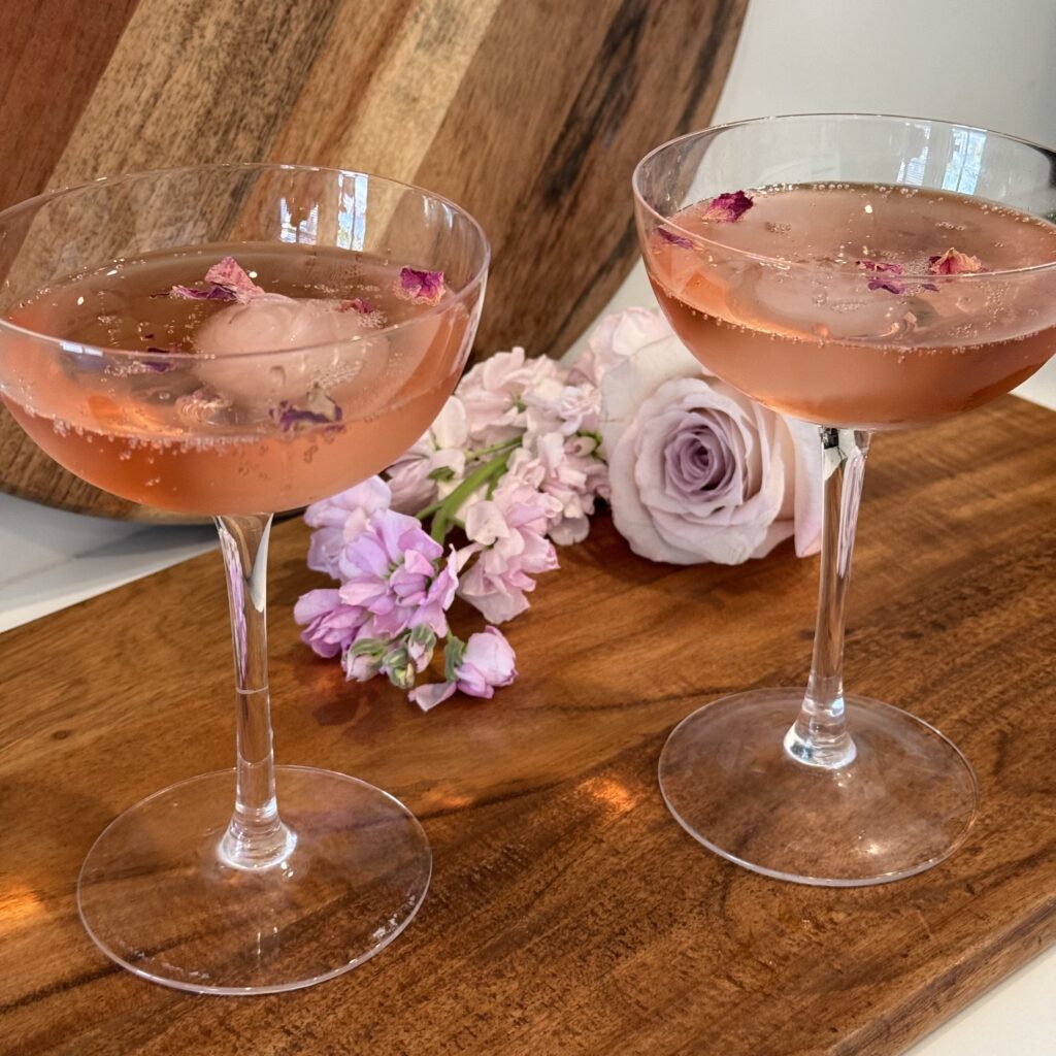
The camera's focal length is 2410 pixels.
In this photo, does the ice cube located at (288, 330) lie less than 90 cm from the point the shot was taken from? yes
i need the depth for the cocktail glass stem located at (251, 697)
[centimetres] 52.0 cm
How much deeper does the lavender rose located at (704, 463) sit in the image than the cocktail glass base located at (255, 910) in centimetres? 10.4 cm
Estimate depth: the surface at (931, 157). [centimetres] 55.2 cm
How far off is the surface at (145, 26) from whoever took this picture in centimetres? 60.2 cm
